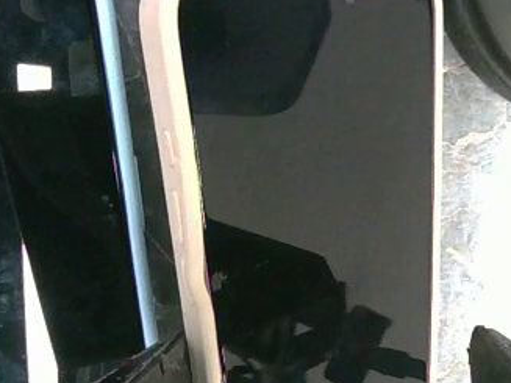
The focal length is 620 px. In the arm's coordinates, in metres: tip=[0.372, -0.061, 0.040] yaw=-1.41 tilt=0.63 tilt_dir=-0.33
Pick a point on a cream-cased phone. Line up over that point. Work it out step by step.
Cream-cased phone: at (302, 232)
Where the gripper would land: (323, 328)
Offset right in the picture ≈ -0.005 m
Offset up in the picture ≈ 0.026 m
Picture right, in the arm's axes = (cos(yaw), sin(yaw)) = (cos(-1.41), sin(-1.41)) = (0.160, -0.987)
Picture up, in the arm's axes = (-sin(yaw), cos(yaw)) = (0.987, 0.160)
Move = offset right × picture right + offset up × picture up = -0.005 × (0.160, -0.987) + 0.026 × (0.987, 0.160) = (0.025, 0.009) m
Goal = tip + move = (0.372, -0.061) + (0.025, 0.009) = (0.397, -0.052) m
Length of the move = √(0.025² + 0.009²) = 0.027 m
Lined up to begin with (within 0.02 m)? 0.027 ≥ 0.02, so no
